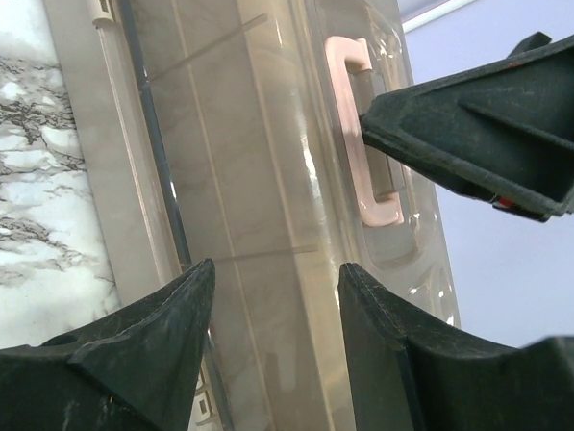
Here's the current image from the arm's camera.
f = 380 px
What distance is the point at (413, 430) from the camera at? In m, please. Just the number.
0.064
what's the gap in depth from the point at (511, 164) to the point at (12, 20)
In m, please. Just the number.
0.136
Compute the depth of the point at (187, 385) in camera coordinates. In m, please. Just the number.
0.111
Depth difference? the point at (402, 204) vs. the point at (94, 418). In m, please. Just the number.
0.200
